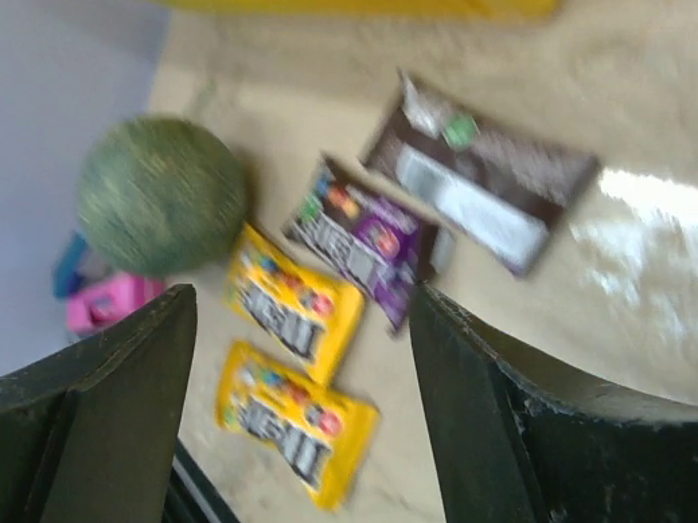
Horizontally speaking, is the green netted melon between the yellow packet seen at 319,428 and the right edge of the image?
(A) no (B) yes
(A) no
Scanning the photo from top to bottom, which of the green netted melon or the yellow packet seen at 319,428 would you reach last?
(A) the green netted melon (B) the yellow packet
(B) the yellow packet
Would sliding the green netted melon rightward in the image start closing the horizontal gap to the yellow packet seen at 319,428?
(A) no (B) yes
(B) yes
